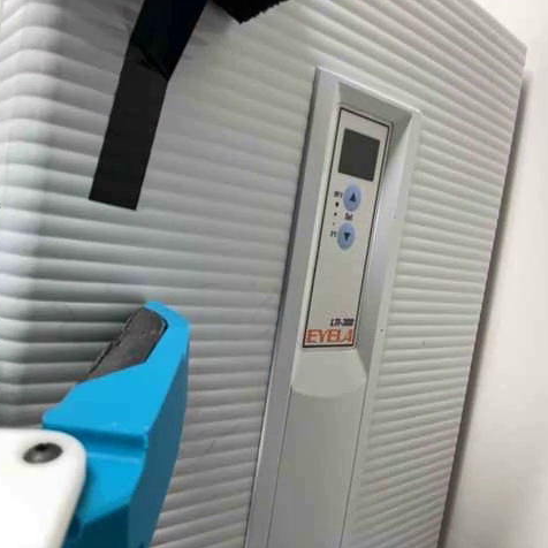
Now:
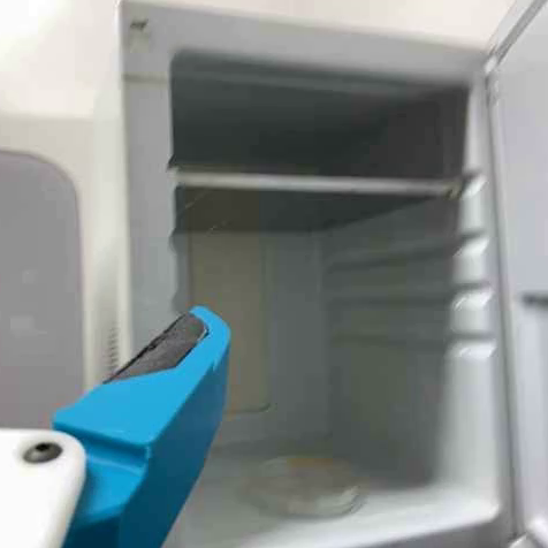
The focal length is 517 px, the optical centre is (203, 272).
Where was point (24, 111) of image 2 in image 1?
out of view
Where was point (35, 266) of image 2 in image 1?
out of view
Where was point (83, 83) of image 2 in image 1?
out of view
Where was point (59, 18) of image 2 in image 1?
out of view
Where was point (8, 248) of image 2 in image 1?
out of view
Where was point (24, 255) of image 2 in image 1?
out of view
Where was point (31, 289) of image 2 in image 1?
out of view
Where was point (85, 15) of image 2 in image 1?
out of view
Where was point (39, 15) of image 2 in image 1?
out of view
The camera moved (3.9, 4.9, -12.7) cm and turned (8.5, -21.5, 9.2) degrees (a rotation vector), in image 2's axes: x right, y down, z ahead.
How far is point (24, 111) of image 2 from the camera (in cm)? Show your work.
Match in image 1: out of view, so can't triangulate
Depth by eye ≈ 36.1 cm
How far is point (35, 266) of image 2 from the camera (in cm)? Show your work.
Match in image 1: out of view, so can't triangulate
Depth by eye ≈ 34.5 cm
